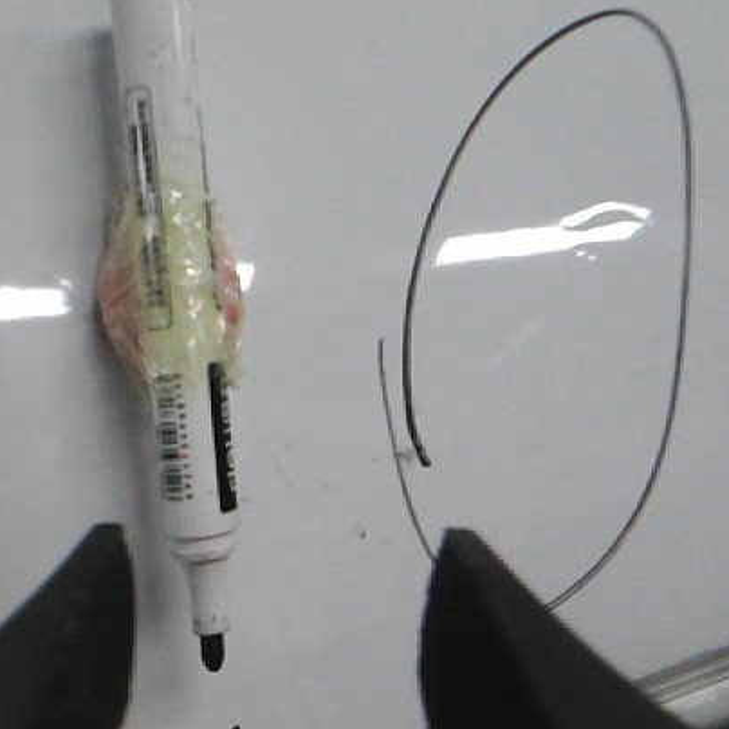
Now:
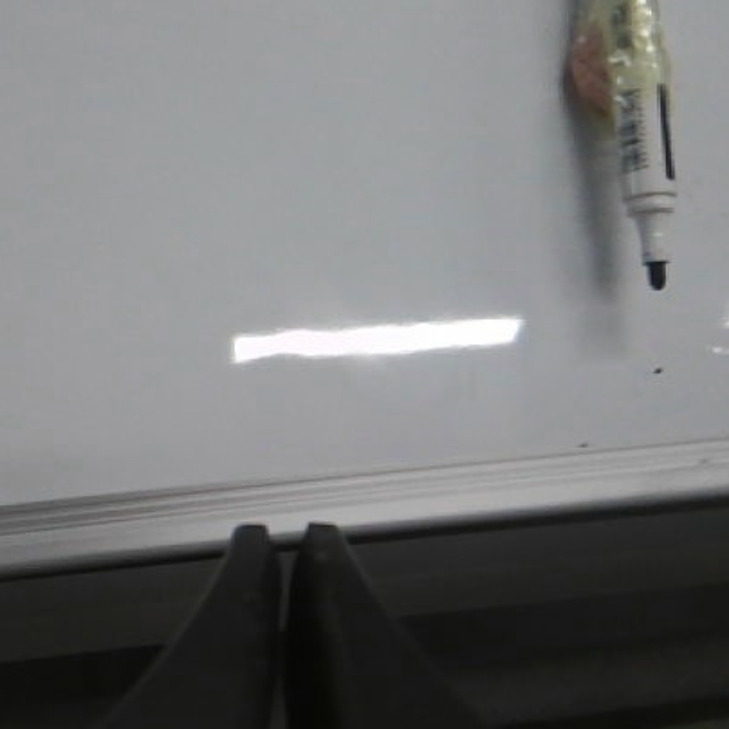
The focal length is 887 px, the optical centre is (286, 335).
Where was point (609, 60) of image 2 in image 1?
[141, 318]
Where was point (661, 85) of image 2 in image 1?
[212, 365]
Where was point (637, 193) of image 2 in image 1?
[182, 536]
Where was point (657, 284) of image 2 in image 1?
[213, 664]
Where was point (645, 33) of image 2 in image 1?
[188, 283]
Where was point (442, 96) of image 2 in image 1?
out of view
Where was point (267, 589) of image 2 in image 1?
on the gripper
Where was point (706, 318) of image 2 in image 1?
[297, 643]
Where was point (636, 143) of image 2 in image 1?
[177, 458]
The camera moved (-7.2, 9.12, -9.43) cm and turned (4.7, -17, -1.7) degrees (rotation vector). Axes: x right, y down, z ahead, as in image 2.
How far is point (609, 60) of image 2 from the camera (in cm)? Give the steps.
In image 1: (141, 318)
Lens distortion: small
Without the rotation = (141, 318) rotated by (-4.7, 17, 1.7) degrees = (406, 391)
Parallax in y = 391 - 60 = 331 px
Pixels from centre = 391 - 335 = 56 px
Depth = (focal length × move down - pixels from centre × move ahead) / parallax = (887 × 9.12 - 56 × (-9.43)) / 331 = (8089.44 - (-528.08)) / 331 = 8617.52 / 331 = 26.0 cm
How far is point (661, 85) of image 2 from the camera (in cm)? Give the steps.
In image 1: (212, 365)
Lens distortion: small
Without the rotation = (212, 365) rotated by (-4.7, 17, 1.7) degrees = (477, 442)
Parallax in y = 442 - 85 = 357 px
Pixels from centre = 442 - 335 = 107 px
Depth = (focal length × move down - pixels from centre × move ahead) / parallax = (887 × 9.12 - 107 × (-9.43)) / 357 = (8089.44 - (-1009.01)) / 357 = 9098.45 / 357 = 25.5 cm
